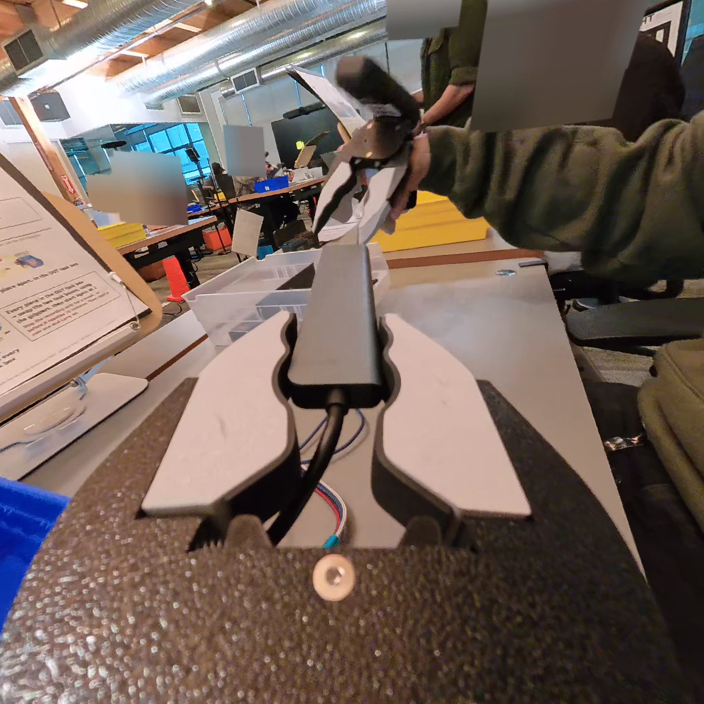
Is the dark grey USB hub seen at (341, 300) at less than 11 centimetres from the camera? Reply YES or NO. NO
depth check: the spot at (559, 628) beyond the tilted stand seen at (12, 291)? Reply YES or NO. NO
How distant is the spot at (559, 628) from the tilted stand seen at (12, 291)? 53.8 centimetres
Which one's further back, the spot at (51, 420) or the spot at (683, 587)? the spot at (51, 420)
